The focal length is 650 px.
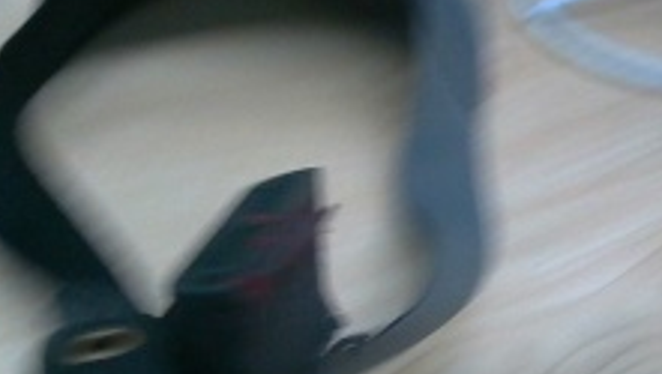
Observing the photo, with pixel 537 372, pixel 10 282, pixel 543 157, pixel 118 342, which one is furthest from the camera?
pixel 543 157

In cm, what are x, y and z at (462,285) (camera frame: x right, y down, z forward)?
(3.5, 2.6, 17.0)

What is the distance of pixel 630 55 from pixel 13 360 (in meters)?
0.232

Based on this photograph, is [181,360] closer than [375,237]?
Yes

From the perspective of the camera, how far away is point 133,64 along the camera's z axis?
26.2 centimetres

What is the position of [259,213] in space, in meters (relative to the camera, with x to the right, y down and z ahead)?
(-0.009, 0.004, 0.090)

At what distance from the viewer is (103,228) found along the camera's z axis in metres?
0.204

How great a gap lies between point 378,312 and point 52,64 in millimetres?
154

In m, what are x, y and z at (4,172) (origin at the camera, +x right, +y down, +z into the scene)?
(-0.092, -0.004, 0.205)

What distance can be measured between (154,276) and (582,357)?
0.117 meters

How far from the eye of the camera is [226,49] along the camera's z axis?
0.266 meters

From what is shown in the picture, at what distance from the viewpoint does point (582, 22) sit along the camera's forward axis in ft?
0.879

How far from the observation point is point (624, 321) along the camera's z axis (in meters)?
0.164

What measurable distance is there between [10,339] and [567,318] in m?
0.143

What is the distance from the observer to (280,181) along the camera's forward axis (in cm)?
10.1

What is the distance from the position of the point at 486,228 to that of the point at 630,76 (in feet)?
0.336

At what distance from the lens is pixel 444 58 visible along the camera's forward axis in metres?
0.209

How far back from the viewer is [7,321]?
0.600 ft

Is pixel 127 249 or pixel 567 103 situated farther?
pixel 567 103

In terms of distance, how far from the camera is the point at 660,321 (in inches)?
6.42

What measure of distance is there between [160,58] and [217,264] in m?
0.202

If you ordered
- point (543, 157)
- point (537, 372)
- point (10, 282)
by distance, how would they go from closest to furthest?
point (537, 372)
point (10, 282)
point (543, 157)

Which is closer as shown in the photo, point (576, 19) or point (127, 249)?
point (127, 249)
